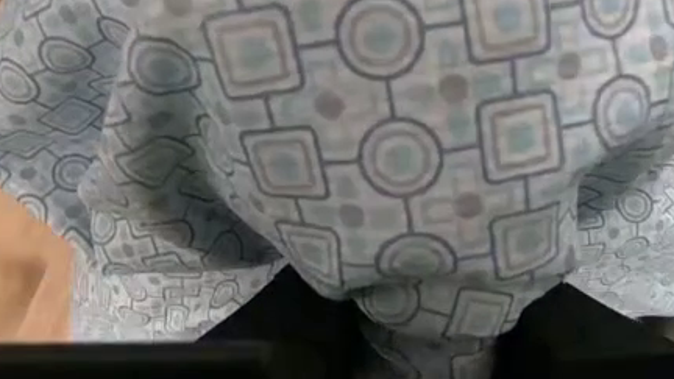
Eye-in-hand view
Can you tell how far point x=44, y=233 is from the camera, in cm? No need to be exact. 20 centimeters
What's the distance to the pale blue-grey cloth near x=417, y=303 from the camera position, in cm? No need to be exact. 6 centimeters
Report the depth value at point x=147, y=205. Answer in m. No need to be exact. 0.08 meters
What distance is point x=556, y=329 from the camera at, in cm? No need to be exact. 6 centimeters
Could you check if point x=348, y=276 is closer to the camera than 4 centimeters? No
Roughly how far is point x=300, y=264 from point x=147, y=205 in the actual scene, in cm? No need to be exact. 3 centimeters
